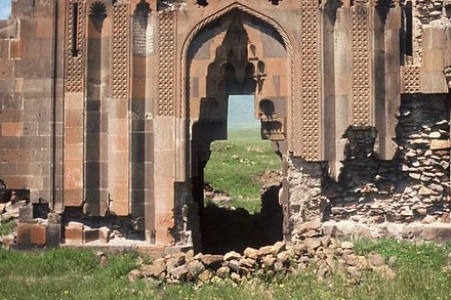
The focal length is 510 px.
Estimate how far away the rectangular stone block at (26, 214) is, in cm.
884.4
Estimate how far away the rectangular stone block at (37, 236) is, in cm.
879.7
